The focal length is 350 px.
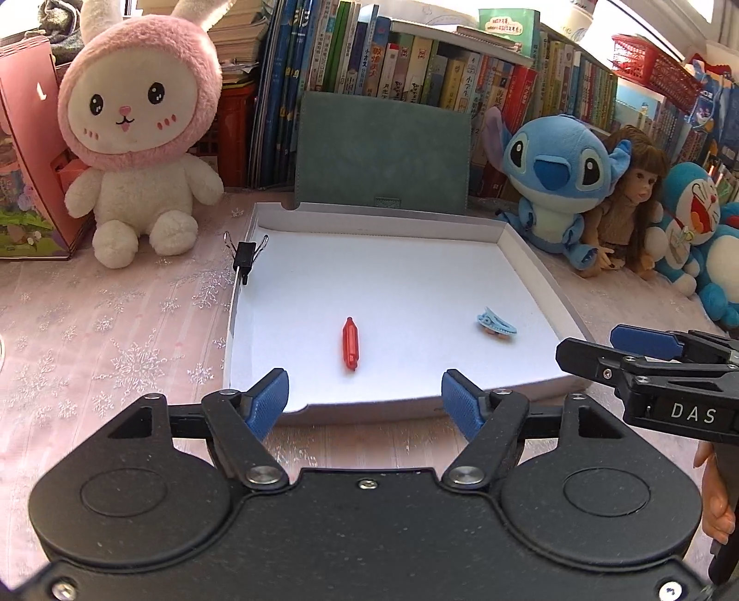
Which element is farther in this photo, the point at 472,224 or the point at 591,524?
the point at 472,224

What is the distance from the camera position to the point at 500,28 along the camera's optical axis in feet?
1.33

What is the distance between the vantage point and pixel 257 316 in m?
0.26

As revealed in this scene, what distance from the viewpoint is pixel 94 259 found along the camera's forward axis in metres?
0.27

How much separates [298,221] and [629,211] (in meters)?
0.49

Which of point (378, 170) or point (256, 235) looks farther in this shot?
point (378, 170)

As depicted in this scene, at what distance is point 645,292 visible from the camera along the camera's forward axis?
1.377ft

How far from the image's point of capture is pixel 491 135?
16.43 inches

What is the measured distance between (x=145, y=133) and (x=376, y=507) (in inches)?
12.11

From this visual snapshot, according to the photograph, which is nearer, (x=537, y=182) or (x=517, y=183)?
(x=537, y=182)

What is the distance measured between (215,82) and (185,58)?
0.143ft

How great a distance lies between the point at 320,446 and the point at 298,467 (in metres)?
0.02

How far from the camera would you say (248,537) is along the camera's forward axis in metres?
0.04

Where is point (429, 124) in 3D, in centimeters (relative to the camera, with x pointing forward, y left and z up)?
(38.3, -7.6, 20.3)

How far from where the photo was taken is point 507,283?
0.36 metres

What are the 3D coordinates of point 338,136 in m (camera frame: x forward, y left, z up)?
(0.362, 0.033, 0.175)

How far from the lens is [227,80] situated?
0.29m

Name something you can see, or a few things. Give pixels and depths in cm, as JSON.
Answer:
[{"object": "green pouch", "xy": [383, 153], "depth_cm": 37.9}, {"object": "pale blue hair clip", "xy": [496, 325], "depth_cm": 28.8}, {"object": "black binder clip", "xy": [245, 257], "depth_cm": 26.4}, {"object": "white tray", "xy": [530, 273], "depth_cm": 35.5}]
